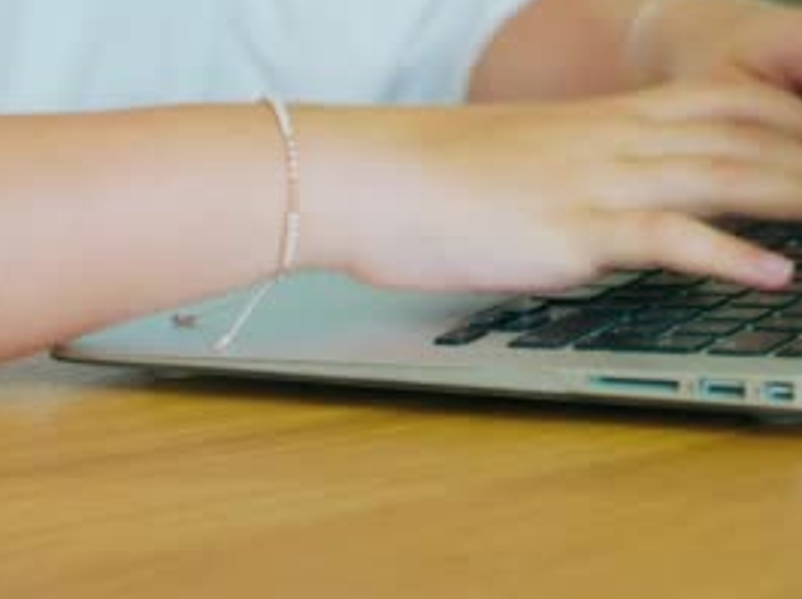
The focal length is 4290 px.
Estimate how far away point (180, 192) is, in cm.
120.5
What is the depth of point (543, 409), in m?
1.13
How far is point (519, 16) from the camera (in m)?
1.75
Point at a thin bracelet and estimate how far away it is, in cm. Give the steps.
Position in the image: (289, 222)
Edges: (222, 352), (289, 107)
Size in pixels = √((289 − 222)² + (352 − 107)²) = 254 px
Real size ≈ 7.2 cm
Depth = focal length × real size ÷ size in pixels = 4290 × 7.2 ÷ 254 = 121.6 cm
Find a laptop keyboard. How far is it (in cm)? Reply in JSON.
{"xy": [709, 304], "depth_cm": 118.4}
